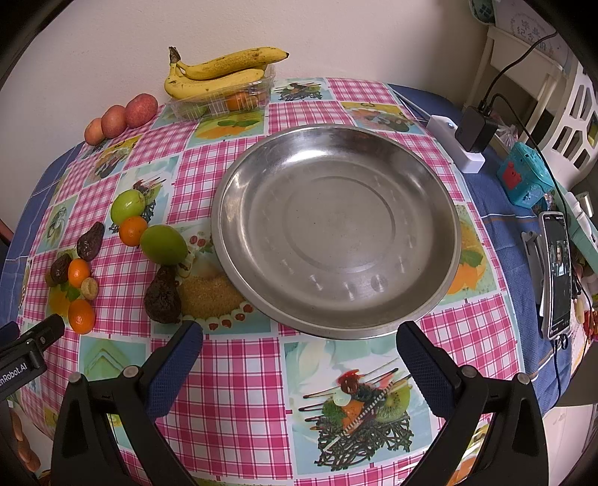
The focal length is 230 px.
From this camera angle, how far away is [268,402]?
153mm

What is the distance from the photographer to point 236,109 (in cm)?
32.1

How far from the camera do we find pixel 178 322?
7.24 inches

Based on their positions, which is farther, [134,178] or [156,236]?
[134,178]

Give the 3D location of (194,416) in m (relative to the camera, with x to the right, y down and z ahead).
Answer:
(-0.087, 0.135, 0.145)

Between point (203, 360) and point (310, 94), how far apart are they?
450 millimetres

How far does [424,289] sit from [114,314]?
1.019ft

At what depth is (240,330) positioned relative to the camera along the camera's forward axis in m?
0.182

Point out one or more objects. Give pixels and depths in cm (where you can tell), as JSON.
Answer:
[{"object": "green fruit", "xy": [163, 244], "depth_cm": 18.6}, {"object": "empty steel plate", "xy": [336, 228], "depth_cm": 22.4}, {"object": "teal toy", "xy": [525, 179]}, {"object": "phone", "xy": [558, 277]}, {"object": "clear plastic box", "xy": [224, 98]}]

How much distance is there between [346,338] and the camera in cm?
14.7

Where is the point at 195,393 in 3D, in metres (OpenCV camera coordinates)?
(-0.086, 0.116, 0.155)

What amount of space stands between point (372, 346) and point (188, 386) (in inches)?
6.33

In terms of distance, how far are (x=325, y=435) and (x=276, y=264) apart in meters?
0.154

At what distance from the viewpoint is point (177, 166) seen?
0.269 metres

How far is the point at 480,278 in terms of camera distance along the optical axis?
0.193 meters

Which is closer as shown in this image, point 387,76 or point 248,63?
point 248,63

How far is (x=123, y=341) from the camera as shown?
173 mm

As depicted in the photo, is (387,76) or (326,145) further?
(387,76)
